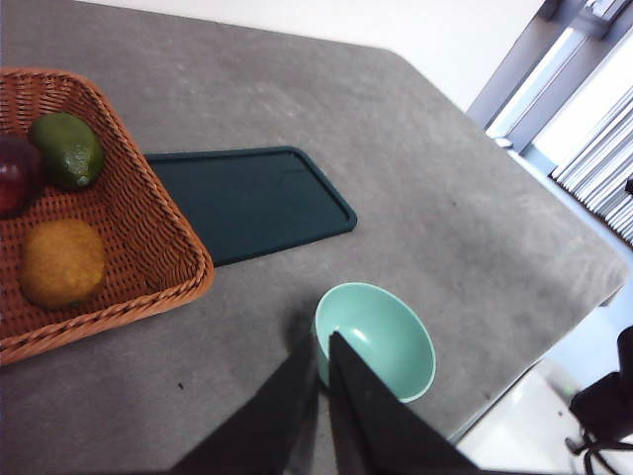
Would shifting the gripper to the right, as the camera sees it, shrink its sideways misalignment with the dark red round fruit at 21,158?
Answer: No
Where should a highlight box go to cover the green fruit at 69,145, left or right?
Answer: Left
